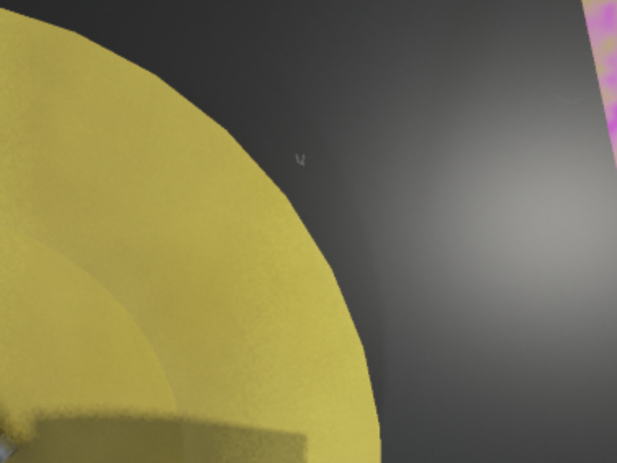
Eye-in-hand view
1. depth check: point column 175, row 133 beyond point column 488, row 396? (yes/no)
No.
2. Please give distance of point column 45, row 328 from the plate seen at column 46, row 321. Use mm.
2
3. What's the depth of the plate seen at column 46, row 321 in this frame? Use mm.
141
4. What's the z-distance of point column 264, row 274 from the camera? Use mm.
136
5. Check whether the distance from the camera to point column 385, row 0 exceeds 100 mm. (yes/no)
Yes.
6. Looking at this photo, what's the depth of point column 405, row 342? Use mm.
156
